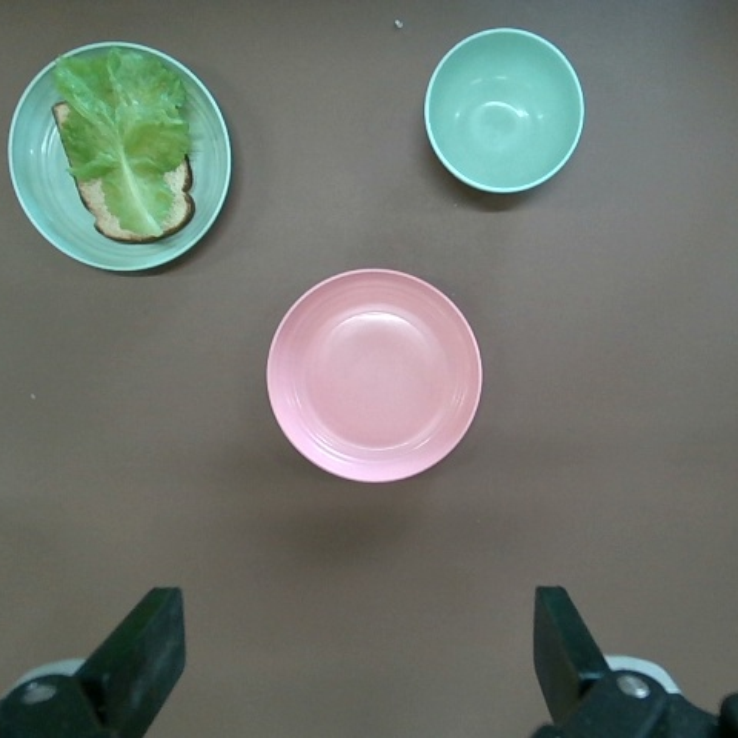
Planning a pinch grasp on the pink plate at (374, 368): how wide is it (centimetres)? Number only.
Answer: 19.7
